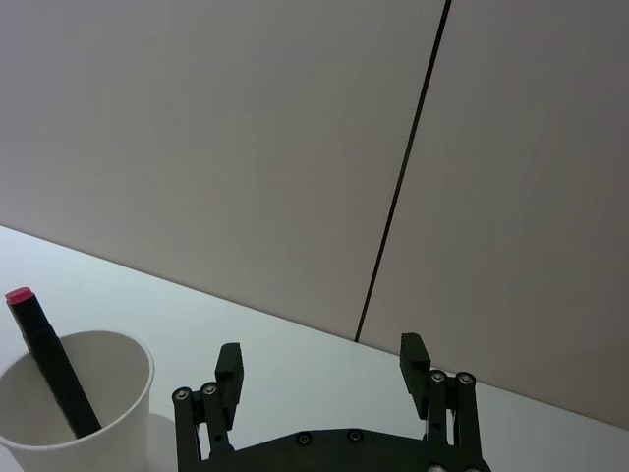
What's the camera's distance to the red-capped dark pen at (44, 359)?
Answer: 24.5 cm
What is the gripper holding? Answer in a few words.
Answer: Nothing, its jaws are empty
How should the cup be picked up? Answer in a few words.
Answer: Gently by its sides, kept upright
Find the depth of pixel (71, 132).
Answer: 45.7 cm
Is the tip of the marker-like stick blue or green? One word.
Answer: Red
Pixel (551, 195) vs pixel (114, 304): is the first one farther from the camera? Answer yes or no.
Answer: No
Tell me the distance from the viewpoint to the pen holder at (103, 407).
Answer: 30.0 cm
